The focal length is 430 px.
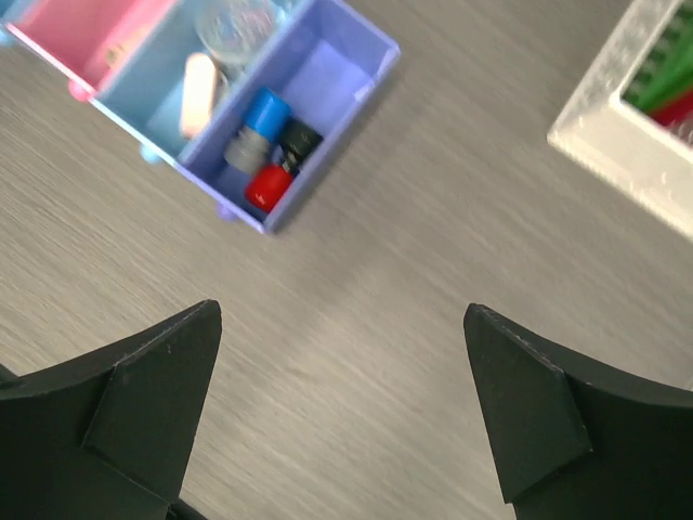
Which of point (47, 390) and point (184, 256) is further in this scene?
point (184, 256)

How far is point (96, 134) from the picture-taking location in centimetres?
36.4

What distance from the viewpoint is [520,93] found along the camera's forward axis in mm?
378

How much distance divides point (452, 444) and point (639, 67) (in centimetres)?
32.9

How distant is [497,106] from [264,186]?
0.219 m

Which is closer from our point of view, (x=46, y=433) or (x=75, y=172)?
(x=46, y=433)

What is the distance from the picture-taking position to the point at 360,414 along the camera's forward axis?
37.1 cm

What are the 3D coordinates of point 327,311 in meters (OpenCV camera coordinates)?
(-0.018, 0.045, 0.371)

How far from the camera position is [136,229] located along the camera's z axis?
1.196 ft

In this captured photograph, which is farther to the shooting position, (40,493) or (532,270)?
(532,270)

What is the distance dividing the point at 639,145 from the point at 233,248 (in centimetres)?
33.0

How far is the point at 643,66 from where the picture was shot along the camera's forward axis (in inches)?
11.65

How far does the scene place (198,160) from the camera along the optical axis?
314 millimetres

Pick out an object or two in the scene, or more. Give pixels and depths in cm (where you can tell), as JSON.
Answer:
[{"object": "blue-capped cylinder", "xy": [256, 128], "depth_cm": 32.8}, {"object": "clear tape roll", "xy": [236, 24]}, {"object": "pink eraser", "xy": [198, 93], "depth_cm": 32.7}, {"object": "violet bin", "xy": [325, 69], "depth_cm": 36.9}]

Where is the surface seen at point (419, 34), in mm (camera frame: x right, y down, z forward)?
(64, -201, 376)

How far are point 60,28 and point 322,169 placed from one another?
0.731 feet

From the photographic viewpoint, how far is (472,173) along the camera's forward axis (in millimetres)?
376

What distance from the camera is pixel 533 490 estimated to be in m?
0.094
